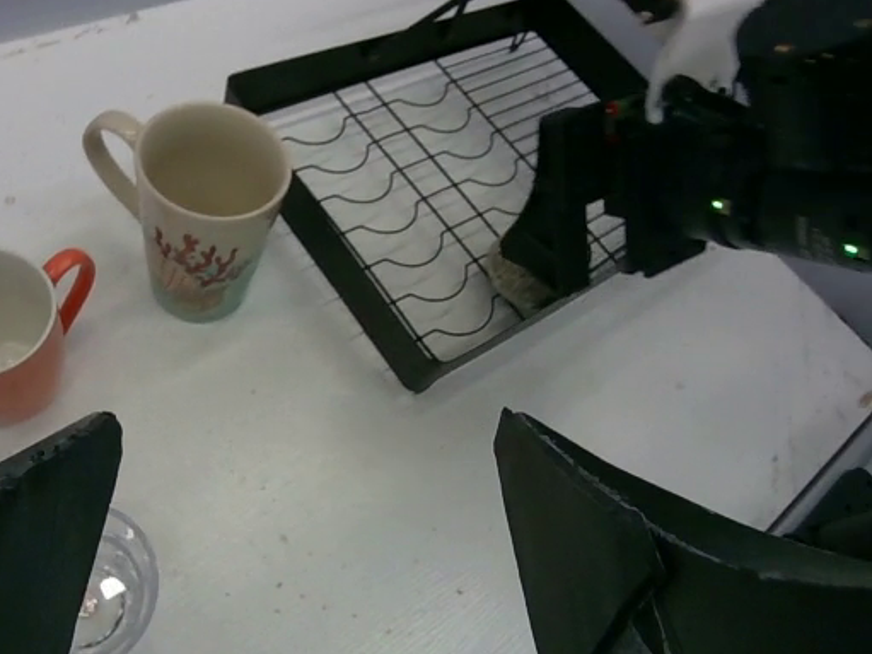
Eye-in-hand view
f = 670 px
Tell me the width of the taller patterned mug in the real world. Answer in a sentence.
It measures about 0.10 metres.
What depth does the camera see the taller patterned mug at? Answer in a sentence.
I'd estimate 0.44 metres.
